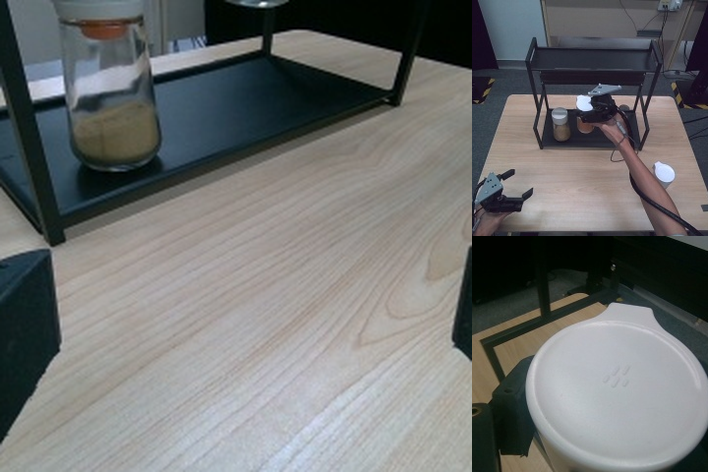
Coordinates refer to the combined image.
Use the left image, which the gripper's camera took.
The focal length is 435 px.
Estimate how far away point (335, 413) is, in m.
0.200
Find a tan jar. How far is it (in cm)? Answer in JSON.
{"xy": [108, 84], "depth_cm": 30.2}
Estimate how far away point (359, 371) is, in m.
0.220
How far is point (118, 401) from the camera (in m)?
0.202
